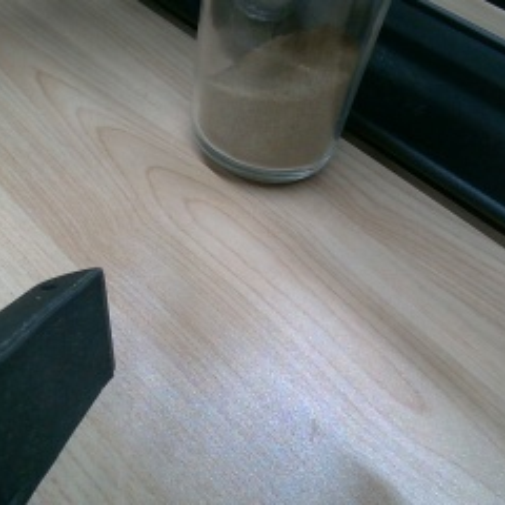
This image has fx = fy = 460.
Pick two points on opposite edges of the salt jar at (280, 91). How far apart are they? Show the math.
Actual span ~ 5.8 cm
Endpoints: (194, 91), (354, 91)
Span in pixels = 354 - 194 = 160 px
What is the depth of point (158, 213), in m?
0.157
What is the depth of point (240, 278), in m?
0.147
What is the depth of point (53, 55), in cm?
20.7
